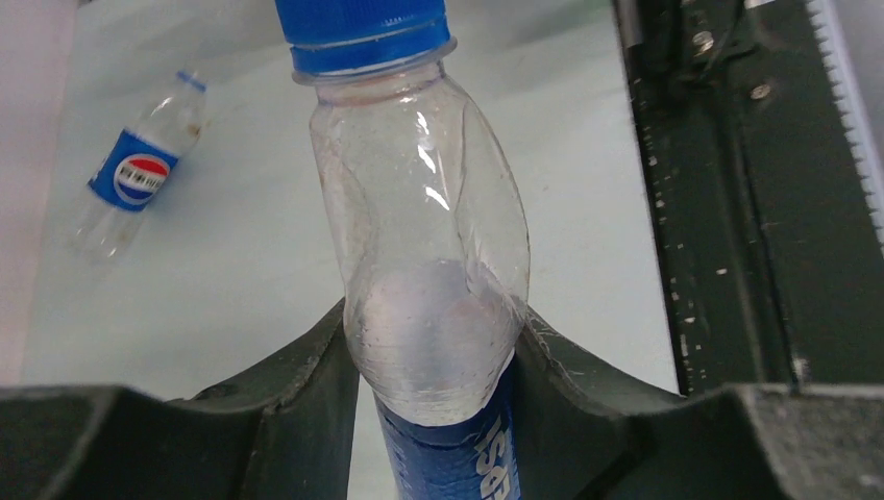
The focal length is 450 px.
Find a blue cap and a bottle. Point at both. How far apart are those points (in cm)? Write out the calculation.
Blue cap: pixel (345, 33), depth ≈ 7.3 cm
Bottle: pixel (161, 135), depth ≈ 46.6 cm
Offset in the image plane ≈ 29.5 cm
Depth offset = 46.6 − 7.3 = 39.3 cm
Total distance = √(offset in the image plane² + depth offset²) = √(29.5² + 39.3²) = 49.1 cm
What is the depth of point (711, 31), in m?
0.322
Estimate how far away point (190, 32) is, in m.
0.547
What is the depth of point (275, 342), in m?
0.413
